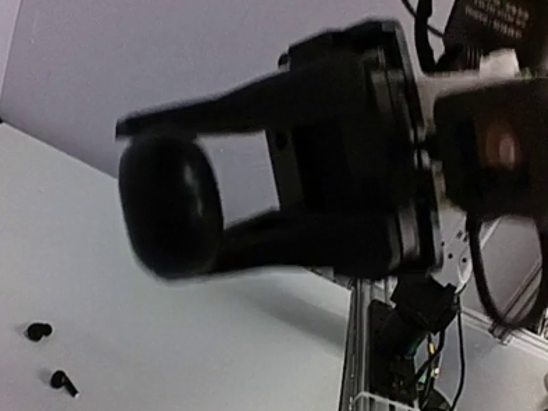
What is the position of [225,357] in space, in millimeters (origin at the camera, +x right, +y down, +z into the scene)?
(-56, 179, 538)

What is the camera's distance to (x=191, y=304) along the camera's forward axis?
59.6cm

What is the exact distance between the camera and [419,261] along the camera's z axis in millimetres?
179

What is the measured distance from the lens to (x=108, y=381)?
43.8 cm

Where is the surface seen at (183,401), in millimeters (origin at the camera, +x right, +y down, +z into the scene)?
(-92, 204, 456)

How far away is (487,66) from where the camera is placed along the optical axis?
196 mm

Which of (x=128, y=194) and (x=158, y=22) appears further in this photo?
(x=158, y=22)

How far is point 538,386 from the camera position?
2.375ft

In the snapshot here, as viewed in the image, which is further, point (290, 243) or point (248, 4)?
point (248, 4)

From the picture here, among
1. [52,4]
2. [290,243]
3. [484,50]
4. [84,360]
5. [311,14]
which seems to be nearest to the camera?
[290,243]

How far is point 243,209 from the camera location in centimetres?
80.1

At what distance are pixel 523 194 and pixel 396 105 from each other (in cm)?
7.0

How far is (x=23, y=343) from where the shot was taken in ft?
1.399

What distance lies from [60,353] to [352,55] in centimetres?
42.9

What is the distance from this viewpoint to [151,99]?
762mm

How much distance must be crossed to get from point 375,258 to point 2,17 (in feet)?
2.666

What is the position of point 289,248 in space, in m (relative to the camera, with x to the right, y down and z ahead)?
(0.005, 0.014, 0.155)

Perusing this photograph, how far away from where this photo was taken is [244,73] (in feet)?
2.371

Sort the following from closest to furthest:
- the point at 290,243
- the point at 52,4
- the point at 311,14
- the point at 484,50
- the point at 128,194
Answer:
the point at 128,194, the point at 290,243, the point at 484,50, the point at 311,14, the point at 52,4

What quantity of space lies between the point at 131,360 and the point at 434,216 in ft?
1.314

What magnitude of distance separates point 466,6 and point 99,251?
544mm

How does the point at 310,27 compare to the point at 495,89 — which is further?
the point at 310,27

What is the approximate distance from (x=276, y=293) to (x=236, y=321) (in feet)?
0.351
